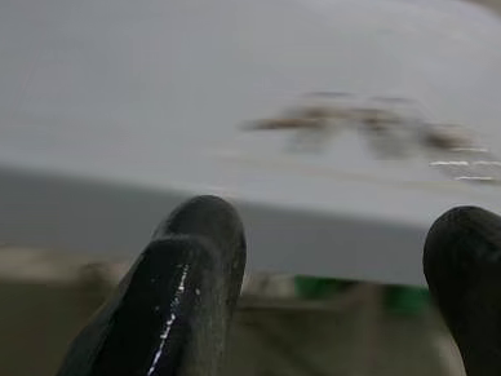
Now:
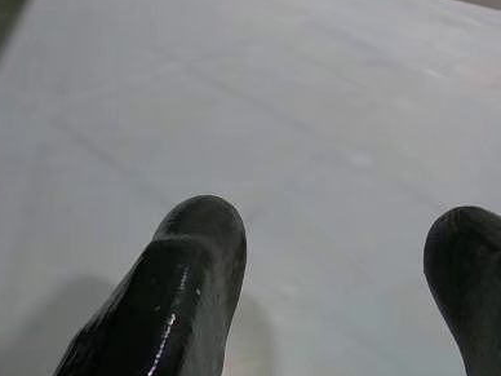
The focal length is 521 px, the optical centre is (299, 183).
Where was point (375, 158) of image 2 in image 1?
[239, 51]
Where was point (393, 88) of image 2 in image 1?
[294, 23]
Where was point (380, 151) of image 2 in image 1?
[247, 49]
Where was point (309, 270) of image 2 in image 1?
[139, 84]
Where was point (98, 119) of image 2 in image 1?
[30, 6]
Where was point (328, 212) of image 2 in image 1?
[176, 66]
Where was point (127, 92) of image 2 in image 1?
out of view
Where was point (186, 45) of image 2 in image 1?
out of view
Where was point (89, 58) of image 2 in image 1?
out of view
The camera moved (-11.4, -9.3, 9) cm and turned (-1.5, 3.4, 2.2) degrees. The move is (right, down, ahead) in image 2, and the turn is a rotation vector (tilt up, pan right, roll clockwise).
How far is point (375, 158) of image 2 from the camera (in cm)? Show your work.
In image 1: (239, 51)
Lens distortion: small
Corrected for the turn = (239, 51) rotated by (1.5, -3.4, -2.2) degrees = (202, 38)
Parallax in x = 202 - 375 = -173 px
Pixels from centre = 202 - 299 = -97 px
Depth = (focal length * move right - pixels from centre * move ahead) / parallax = (521 * (-11.4) - (-97) * 9) / (-173) = (-5939.4 - (-873)) / (-173) = -5066.4 / (-173) = 29.3 cm
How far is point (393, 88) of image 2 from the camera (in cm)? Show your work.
In image 1: (294, 23)
Lens distortion: small
Corrected for the turn = (294, 23) rotated by (1.5, -3.4, -2.2) degrees = (256, 8)
Parallax in x = 256 - 393 = -137 px
Pixels from centre = 256 - 299 = -43 px
Depth = (focal length * move right - pixels from centre * move ahead) / parallax = (521 * (-11.4) - (-43) * 9) / (-137) = (-5939.4 - (-387)) / (-137) = -5552.4 / (-137) = 40.5 cm
